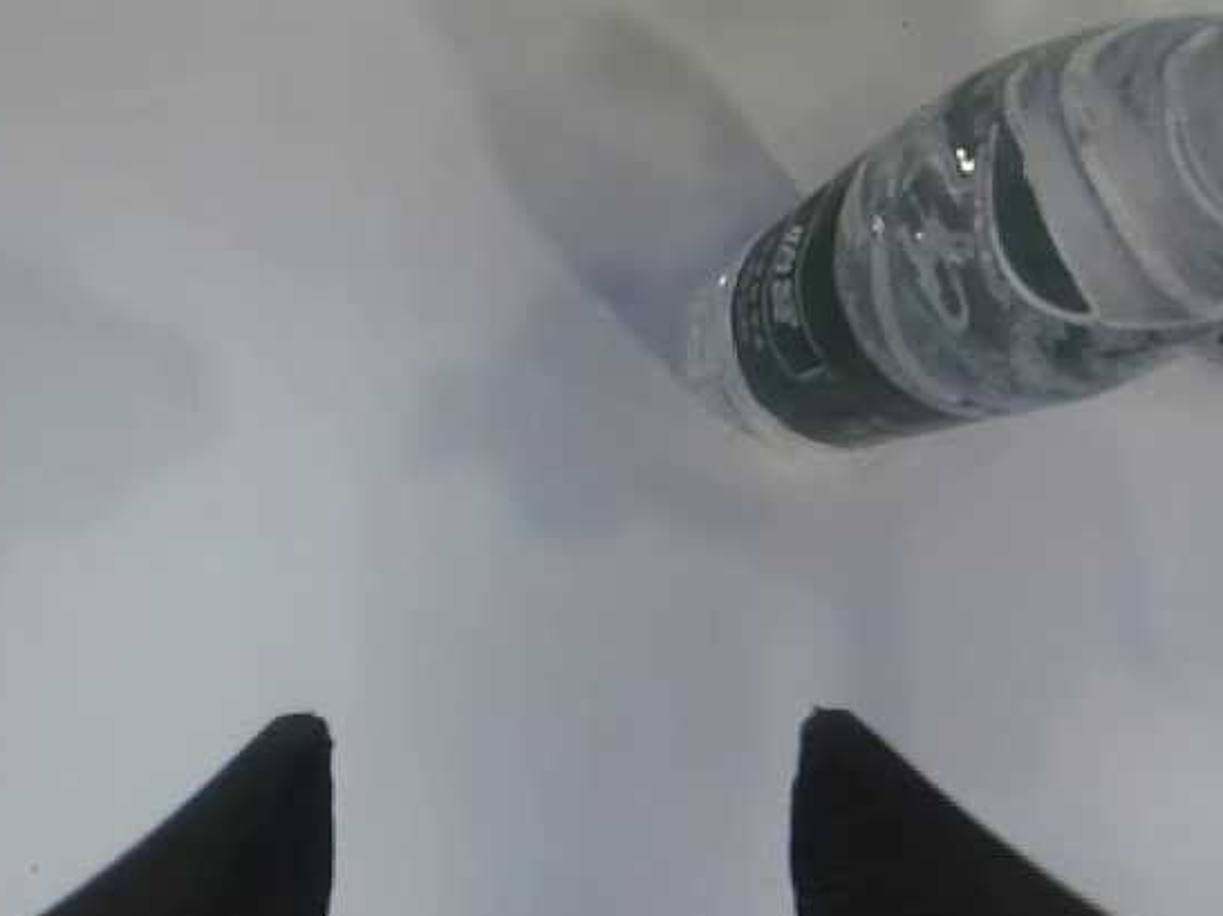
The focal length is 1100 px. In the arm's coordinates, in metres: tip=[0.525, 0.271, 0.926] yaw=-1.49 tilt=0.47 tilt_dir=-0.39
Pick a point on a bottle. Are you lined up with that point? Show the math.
Bottle: pixel (968, 236)
Where the gripper would land: (418, 658)
Error right in the picture ~ 0.073 m
Error up in the picture ~ 0.077 m
Picture right, in the arm's axes = (cos(yaw), sin(yaw)) = (cos(-1.49), sin(-1.49)) = (0.081, -0.997)
Picture up, in the arm's axes = (-sin(yaw), cos(yaw)) = (0.997, 0.081)
Move = error right * picture right + error up * picture up = 0.073 * (0.081, -0.997) + 0.077 * (0.997, 0.081) = (0.083, -0.067) m
New position = tip + move = (0.525, 0.271) + (0.083, -0.067) = (0.608, 0.204) m
Distance to move = sqrt(0.083**2 + (-0.067)**2) = 0.107 m
Lined up (within 0.02 m)? 0.107 >= 0.02, so no
